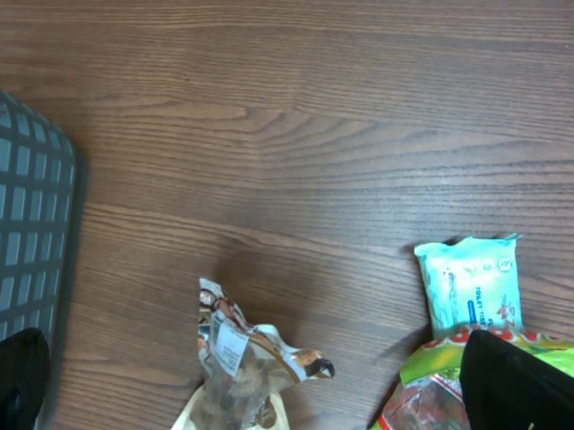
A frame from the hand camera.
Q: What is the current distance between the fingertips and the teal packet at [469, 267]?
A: 294 mm
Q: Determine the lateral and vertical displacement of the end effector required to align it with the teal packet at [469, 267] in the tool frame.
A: 183 mm right, 111 mm down
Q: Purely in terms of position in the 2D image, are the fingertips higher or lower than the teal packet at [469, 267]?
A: lower
